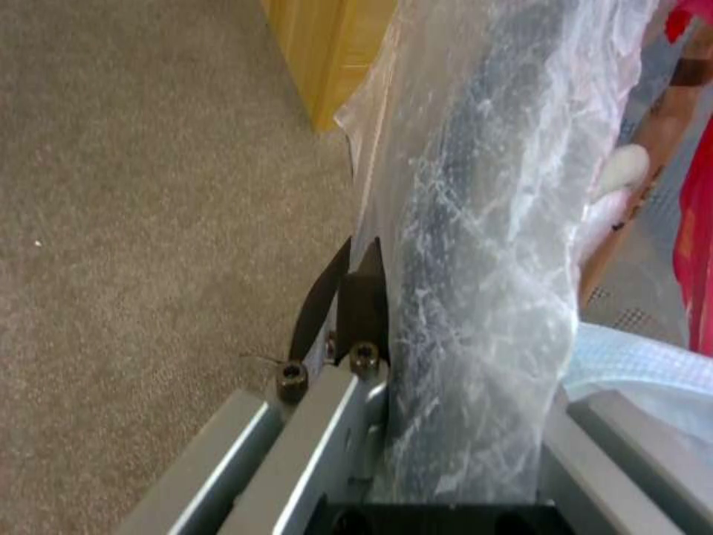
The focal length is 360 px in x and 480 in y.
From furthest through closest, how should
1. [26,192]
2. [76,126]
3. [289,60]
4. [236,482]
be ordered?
[289,60]
[76,126]
[26,192]
[236,482]

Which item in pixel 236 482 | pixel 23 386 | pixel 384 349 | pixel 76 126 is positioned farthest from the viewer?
pixel 76 126

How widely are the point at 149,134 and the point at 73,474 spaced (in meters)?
0.316

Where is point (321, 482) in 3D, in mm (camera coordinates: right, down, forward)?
(-7, 34, 77)

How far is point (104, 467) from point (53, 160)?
284 millimetres

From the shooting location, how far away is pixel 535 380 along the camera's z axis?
81 millimetres

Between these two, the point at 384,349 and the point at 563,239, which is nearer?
the point at 563,239

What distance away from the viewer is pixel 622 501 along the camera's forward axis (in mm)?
67

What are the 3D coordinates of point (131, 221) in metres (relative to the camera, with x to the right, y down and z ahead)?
(-0.260, -0.042, 0.423)

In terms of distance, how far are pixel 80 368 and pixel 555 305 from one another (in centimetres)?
41.6

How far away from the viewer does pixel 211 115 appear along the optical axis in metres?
0.524

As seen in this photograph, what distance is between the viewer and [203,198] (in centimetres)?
46.6

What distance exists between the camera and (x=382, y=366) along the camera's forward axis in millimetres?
99

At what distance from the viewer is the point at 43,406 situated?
329 millimetres

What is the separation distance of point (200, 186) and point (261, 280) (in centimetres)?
12.7

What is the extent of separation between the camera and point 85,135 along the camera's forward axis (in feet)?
1.483

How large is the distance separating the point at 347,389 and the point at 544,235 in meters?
0.054

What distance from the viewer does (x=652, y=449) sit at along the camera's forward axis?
0.075m

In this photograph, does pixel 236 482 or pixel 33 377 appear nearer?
pixel 236 482

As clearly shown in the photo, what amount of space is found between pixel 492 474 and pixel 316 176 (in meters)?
0.489

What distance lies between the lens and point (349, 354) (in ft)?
0.335

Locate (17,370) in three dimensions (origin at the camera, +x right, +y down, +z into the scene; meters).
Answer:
(-0.312, 0.070, 0.334)

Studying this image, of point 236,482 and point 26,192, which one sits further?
point 26,192
